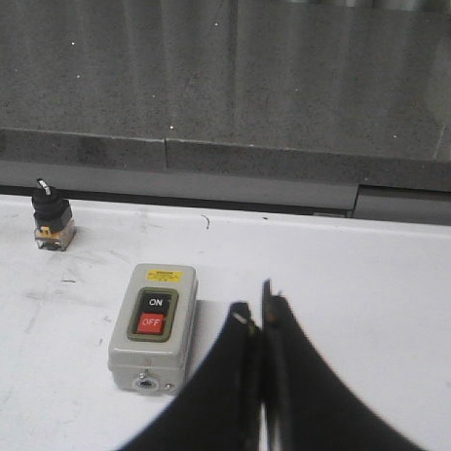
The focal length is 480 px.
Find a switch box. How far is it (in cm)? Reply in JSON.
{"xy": [151, 338], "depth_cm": 36.2}
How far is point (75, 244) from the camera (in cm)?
51.7
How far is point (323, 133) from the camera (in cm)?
55.2
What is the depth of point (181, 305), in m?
0.394
